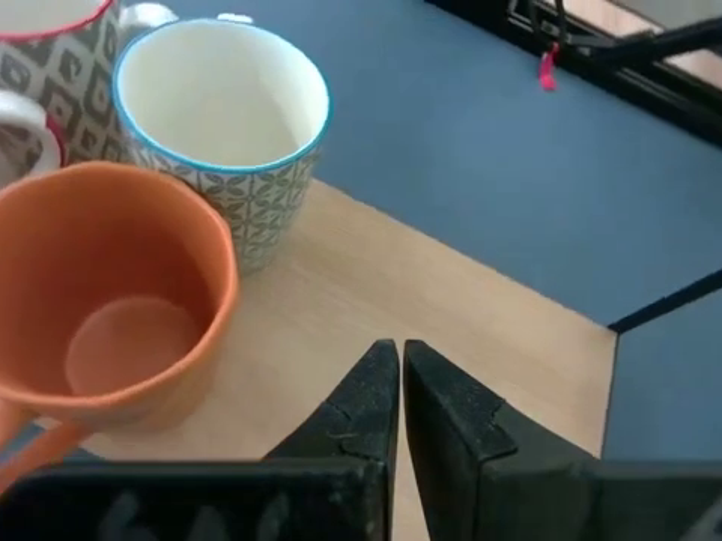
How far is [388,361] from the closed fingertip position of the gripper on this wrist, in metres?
0.02

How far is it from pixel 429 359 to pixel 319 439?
0.04 meters

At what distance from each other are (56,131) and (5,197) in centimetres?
5.4

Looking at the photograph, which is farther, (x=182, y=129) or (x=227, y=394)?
(x=227, y=394)

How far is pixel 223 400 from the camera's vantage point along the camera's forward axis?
23.5cm

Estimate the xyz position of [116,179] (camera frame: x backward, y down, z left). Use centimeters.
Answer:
(-17.1, -3.2, 8.6)

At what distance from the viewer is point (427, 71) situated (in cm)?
45.8

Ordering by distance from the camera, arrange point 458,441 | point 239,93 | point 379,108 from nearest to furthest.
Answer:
point 458,441, point 239,93, point 379,108

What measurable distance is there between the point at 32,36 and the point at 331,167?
0.720 ft

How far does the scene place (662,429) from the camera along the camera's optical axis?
0.34 metres

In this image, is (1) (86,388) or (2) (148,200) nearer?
(2) (148,200)

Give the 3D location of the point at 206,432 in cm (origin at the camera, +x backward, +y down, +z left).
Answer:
(-22.6, 7.6, 7.2)

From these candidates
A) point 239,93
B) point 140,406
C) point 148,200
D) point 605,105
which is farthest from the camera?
point 605,105

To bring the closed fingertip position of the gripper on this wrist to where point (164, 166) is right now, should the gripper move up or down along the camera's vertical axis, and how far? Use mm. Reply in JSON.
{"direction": "up", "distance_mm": 57}

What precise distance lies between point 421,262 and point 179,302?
143mm

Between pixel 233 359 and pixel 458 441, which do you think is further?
pixel 233 359

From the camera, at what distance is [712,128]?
0.51m

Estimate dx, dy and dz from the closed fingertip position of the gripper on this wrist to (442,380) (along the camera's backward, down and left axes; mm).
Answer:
(27, -1, -5)

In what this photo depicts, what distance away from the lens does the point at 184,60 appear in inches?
7.90

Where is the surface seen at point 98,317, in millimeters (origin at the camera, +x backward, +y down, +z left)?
(-225, 22, 123)

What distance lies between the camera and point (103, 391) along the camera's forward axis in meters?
0.21

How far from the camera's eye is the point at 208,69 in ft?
0.68

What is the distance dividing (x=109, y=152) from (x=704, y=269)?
466mm

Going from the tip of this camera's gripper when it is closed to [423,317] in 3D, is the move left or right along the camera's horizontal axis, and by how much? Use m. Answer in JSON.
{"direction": "right", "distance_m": 0.027}

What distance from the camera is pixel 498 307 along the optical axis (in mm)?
299

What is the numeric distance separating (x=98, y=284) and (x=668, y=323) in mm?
400

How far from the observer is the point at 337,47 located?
0.44 m
